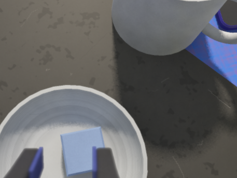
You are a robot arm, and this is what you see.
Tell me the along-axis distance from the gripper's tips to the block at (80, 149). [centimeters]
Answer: 10.6
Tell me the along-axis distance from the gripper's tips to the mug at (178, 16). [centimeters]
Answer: 10.7
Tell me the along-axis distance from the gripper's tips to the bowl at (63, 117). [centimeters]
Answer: 13.8
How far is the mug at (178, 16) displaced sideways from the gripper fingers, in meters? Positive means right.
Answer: +0.071
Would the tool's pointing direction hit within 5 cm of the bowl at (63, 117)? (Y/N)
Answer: Y
